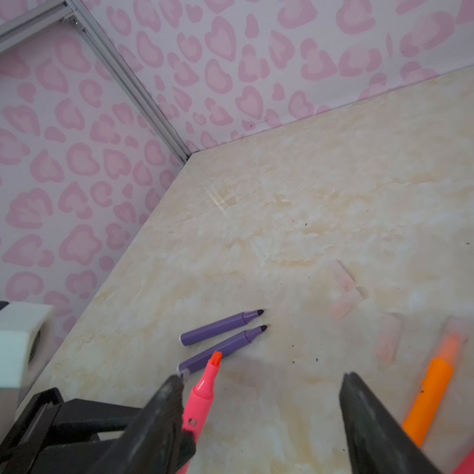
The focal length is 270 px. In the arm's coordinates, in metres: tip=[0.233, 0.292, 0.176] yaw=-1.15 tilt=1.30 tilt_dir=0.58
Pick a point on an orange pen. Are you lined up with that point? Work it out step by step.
Orange pen: pixel (418, 420)
Where the gripper would land if it went straight down: (368, 459)
Gap right in the image ≈ 0.043 m
Gap up in the image ≈ 0.016 m
Image right, in the arm's axes = (cos(yaw), sin(yaw)) = (cos(-1.15), sin(-1.15)) = (0.408, -0.913)
Image up, in the arm's axes = (-sin(yaw), cos(yaw)) = (0.913, 0.408)
Move = gap right × image right + gap up × image up = 0.043 × (0.408, -0.913) + 0.016 × (0.913, 0.408) = (0.032, -0.033) m
Goal = tip + move = (0.233, 0.292) + (0.032, -0.033) = (0.265, 0.259) m
Distance to move = √(0.032² + (-0.033)²) = 0.046 m
Lined up (within 0.02 m)? 0.046 ≥ 0.02, so no
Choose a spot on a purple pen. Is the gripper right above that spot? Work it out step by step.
Purple pen: pixel (234, 321)
Where the gripper would land if it went straight down: (368, 459)
Gap right in the image ≈ -0.119 m
Gap up in the image ≈ 0.132 m
Image right, in the arm's axes = (cos(yaw), sin(yaw)) = (cos(-1.15), sin(-1.15)) = (0.408, -0.913)
Image up, in the arm's axes = (-sin(yaw), cos(yaw)) = (0.913, 0.408)
Move = gap right × image right + gap up × image up = -0.119 × (0.408, -0.913) + 0.132 × (0.913, 0.408) = (0.072, 0.163) m
Goal = tip + move = (0.233, 0.292) + (0.072, 0.163) = (0.305, 0.455) m
Distance to move = √(0.072² + 0.163²) = 0.178 m
Lined up (within 0.02 m)? 0.178 ≥ 0.02, so no
